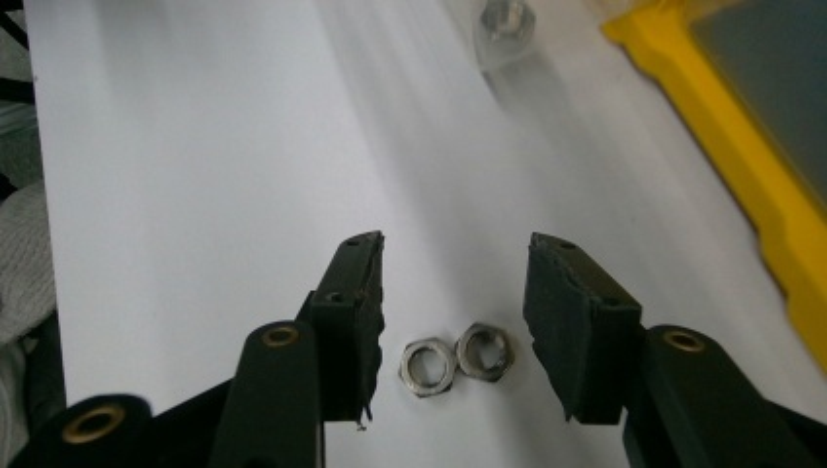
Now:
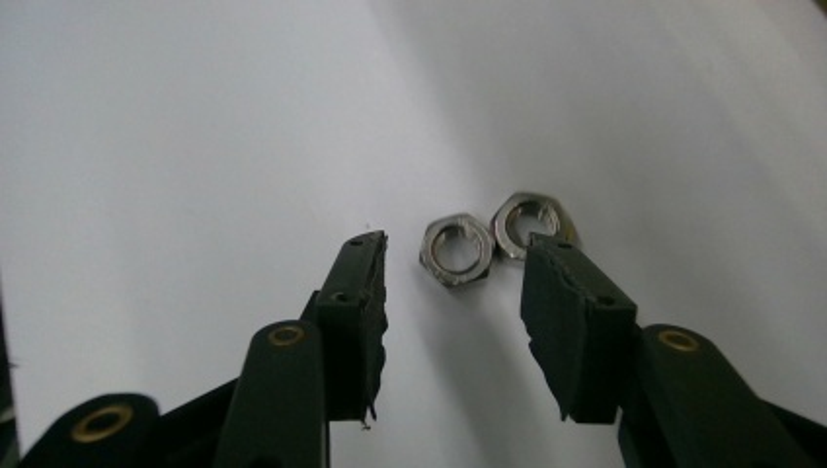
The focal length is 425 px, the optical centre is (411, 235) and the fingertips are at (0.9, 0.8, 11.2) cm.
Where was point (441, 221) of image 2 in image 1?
[416, 343]
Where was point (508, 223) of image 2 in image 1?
[467, 348]
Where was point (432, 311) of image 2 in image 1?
[408, 414]
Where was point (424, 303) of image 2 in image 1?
[403, 410]
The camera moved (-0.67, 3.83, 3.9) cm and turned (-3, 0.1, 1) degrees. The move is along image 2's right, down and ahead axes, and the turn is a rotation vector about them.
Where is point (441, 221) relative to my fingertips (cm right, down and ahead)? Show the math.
Match in image 1: (416, 343)
Lens distortion: small
With the camera's turn undone = (416, 343) rotated by (3, -0.1, -1) degrees = (417, 320)
Parallax in y = 320 - 221 = 99 px
Pixels from centre = 320 - 235 = 85 px
Depth = (focal length × move down - pixels from centre × move ahead) / parallax = (425 × 3.83 - 85 × 3.9) / 99 = (1627.75 - 331.5) / 99 = 1296.25 / 99 = 13.1 cm
Right of the camera = (x - centre x) × depth / focal length = (441 - 411) × 13.1 / 425 = 0.9 cm
Down from the camera = (y - centre y) × depth / focal length = (221 - 235) × 13.1 / 425 = -0.4 cm
From the fingertips = (right, down, depth) - fingertips = (0.9, -0.4, 13.1) - (0.9, 0.8, 11.2) = (0.0, -1.2, 1.9) cm
Between the fingers? no
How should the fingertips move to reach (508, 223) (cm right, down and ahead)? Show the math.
Match in image 1: (467, 348)
Lens distortion: small
With the camera's turn undone = (467, 348) rotated by (3, -0.1, -1) degrees = (467, 323)
Parallax in y = 323 - 223 = 100 px
Pixels from centre = 323 - 235 = 88 px
Depth = (focal length × move down - pixels from centre × move ahead) / parallax = (425 × 3.83 - 88 × 3.9) / 100 = (1627.75 - 343.2) / 100 = 1284.55 / 100 = 12.8 cm
Right of the camera = (x - centre x) × depth / focal length = (508 - 411) × 12.8 / 425 = 2.9 cm
Down from the camera = (y - centre y) × depth / focal length = (223 - 235) × 12.8 / 425 = -0.4 cm
From the fingertips = (right, down, depth) - fingertips = (2.9, -0.4, 12.8) - (0.9, 0.8, 11.2) = (2.0, -1.2, 1.6) cm
Between the fingers? no
